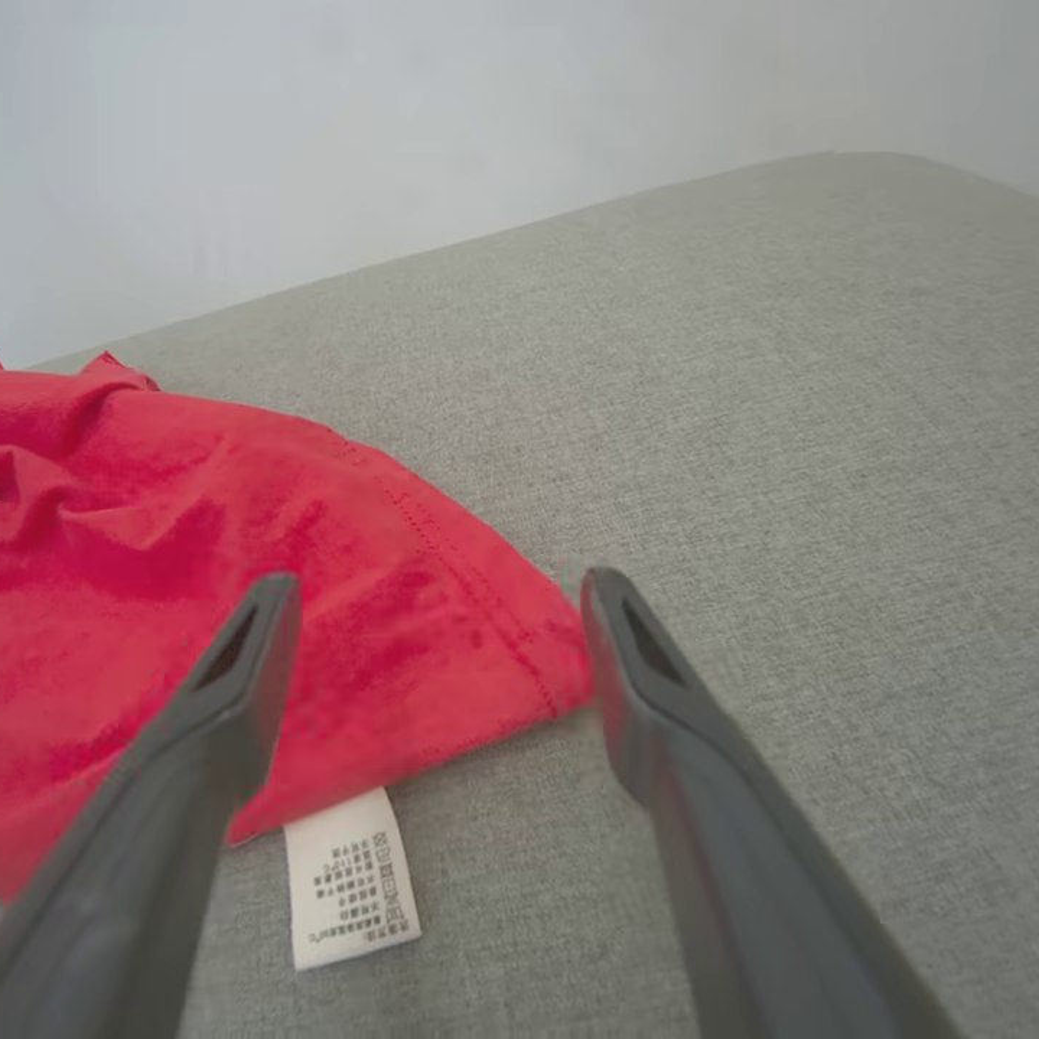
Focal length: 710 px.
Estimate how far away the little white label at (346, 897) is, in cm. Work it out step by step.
True span ≈ 3.2 cm
Edge pixels: (326, 810), (360, 956)
Span in the image = √((360 − 326)² + (956 − 810)²) = 150 px
Depth = focal length × true span / span in the image = 710 × 3.2 / 150 = 15.1 cm
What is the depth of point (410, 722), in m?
0.166
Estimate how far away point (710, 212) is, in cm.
36.6
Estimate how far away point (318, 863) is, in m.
0.154
